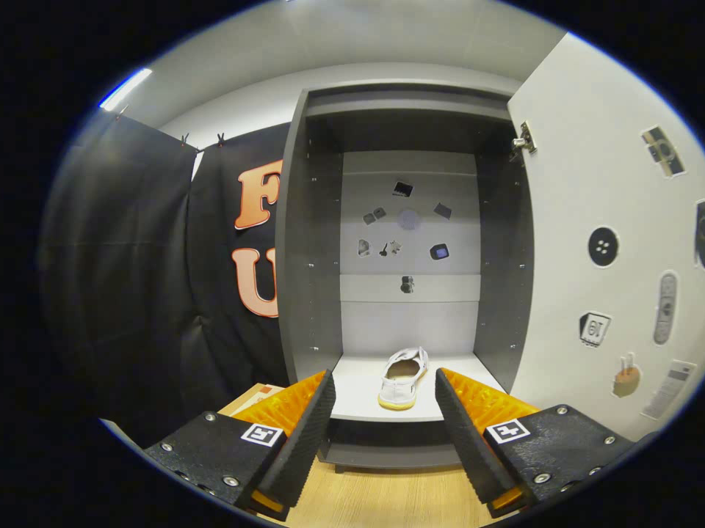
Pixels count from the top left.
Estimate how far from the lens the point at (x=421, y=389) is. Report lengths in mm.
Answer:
367 mm
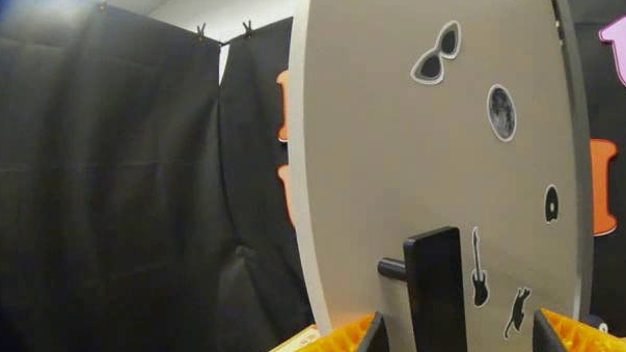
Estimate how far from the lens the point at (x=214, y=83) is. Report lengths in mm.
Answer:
1249 mm
